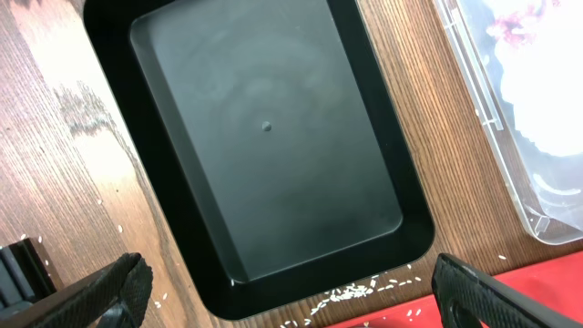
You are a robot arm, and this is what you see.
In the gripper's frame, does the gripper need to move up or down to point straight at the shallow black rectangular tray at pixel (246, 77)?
up

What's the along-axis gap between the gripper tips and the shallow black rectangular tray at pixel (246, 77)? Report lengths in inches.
7.4 in

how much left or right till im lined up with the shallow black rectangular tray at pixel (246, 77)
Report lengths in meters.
left by 0.039 m

